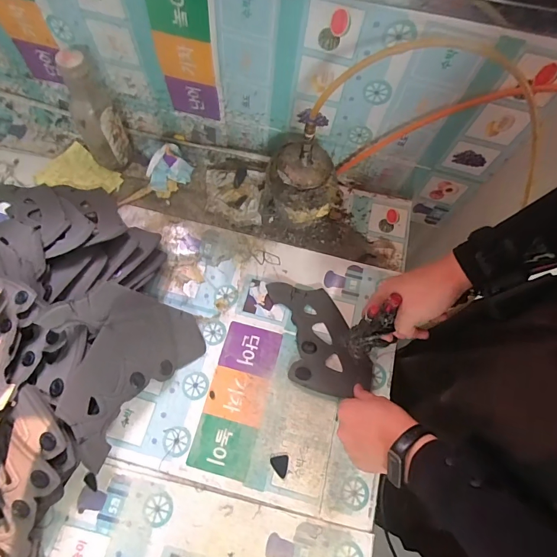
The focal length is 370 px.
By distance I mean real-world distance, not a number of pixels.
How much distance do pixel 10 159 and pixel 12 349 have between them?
1.424 ft

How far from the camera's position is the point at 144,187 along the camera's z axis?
69.7 cm

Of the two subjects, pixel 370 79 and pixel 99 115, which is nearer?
pixel 370 79

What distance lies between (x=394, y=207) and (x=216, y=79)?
0.381m

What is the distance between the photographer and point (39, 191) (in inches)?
26.30

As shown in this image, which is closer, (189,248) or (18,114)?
(189,248)

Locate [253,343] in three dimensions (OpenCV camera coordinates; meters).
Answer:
(-0.039, 0.103, 0.582)

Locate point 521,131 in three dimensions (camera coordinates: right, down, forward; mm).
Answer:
(350, -212, 528)

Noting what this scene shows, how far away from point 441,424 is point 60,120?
2.816 feet

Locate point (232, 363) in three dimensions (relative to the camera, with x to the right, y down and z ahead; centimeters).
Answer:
(-7.2, 13.2, 56.8)

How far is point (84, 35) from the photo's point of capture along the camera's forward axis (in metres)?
0.563

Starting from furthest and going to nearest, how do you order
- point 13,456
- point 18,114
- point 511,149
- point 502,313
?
point 18,114
point 511,149
point 13,456
point 502,313

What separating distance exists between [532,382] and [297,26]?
0.489 meters

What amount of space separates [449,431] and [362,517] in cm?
18.8

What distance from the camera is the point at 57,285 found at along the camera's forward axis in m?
0.536

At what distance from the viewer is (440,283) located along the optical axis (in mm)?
416

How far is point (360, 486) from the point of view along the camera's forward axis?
513mm

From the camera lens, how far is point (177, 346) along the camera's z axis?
55.1 centimetres

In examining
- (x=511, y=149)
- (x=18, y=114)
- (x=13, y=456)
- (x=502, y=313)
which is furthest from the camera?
(x=18, y=114)

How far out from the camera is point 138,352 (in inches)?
20.59

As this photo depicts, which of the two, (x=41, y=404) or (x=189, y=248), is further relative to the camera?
(x=189, y=248)

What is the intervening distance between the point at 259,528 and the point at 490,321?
39.9 centimetres

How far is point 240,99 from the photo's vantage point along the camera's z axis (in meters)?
0.601
